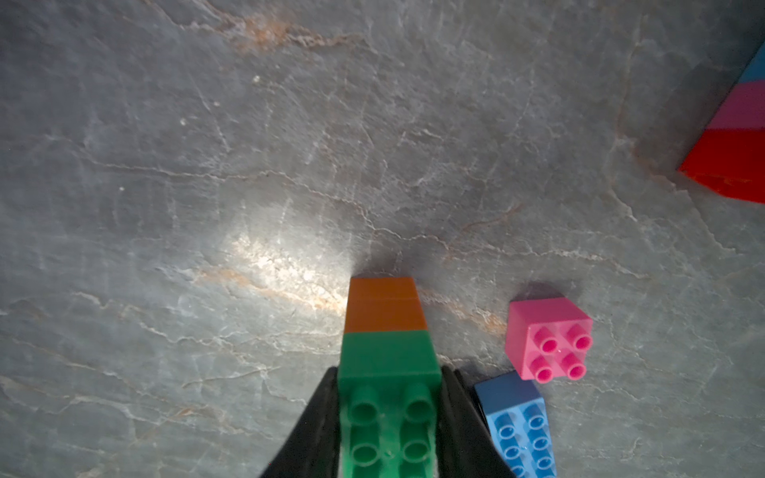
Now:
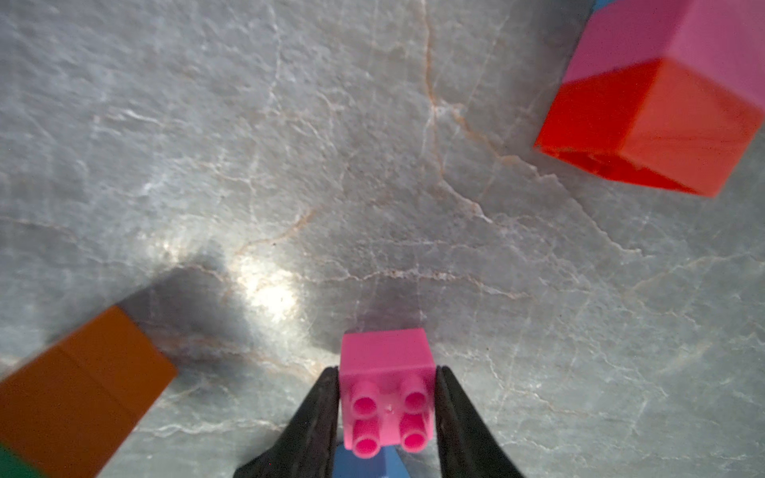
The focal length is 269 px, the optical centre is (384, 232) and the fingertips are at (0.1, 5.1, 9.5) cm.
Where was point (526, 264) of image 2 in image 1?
[652, 253]
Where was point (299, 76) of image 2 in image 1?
[537, 113]
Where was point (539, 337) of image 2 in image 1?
[649, 308]
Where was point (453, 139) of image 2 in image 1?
[625, 161]
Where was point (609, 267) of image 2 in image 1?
[710, 260]
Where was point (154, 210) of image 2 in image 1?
[420, 196]
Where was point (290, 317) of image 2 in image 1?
[483, 279]
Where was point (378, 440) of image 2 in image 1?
[552, 371]
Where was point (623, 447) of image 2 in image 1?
[692, 403]
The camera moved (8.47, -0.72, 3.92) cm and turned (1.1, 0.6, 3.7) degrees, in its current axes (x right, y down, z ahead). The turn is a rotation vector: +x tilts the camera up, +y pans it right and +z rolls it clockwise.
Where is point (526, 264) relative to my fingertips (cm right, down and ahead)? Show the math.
Same point in image 1: (652, 253)
Lens distortion: small
With the camera's turn undone = (652, 253) rotated by (-1.1, -0.6, -3.7) degrees = (648, 241)
Parallax in x = 648 - 526 = 122 px
Pixels from centre = 648 - 384 = 264 px
Depth = (focal length * move right - pixels from centre * move ahead) / parallax = (269 * 8.47 - 264 * 3.92) / 122 = (2278.43 - 1034.88) / 122 = 1243.55 / 122 = 10.2 cm
Right of the camera = (x - centre x) * depth / focal length = (526 - 384) * 10.2 / 269 = 5.4 cm
Down from the camera = (y - centre y) * depth / focal length = (264 - 232) * 10.2 / 269 = 1.2 cm
Offset = (right, down, depth) - fingertips = (5.4, 1.2, 10.2) - (0.1, 5.1, 9.5) = (5.3, -3.9, 0.7) cm
Between the fingers? no
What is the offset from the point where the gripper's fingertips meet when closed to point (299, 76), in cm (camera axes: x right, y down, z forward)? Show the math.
Same point in image 1: (537, 113)
Lens distortion: small
With the camera's turn undone = (537, 113) rotated by (-1.1, -0.6, -3.7) degrees = (524, 110)
Parallax in x = 524 - 299 = 225 px
Pixels from centre = 524 - 384 = 140 px
Depth = (focal length * move right - pixels from centre * move ahead) / parallax = (269 * 8.47 - 140 * 3.92) / 225 = (2278.43 - 548.8) / 225 = 1729.63 / 225 = 7.7 cm
Right of the camera: about -2.5 cm
Down from the camera: about -4.2 cm
Offset = (right, down, depth) - fingertips = (-2.5, -4.2, 7.7) - (0.1, 5.1, 9.5) = (-2.6, -9.3, -1.8) cm
Between the fingers? no
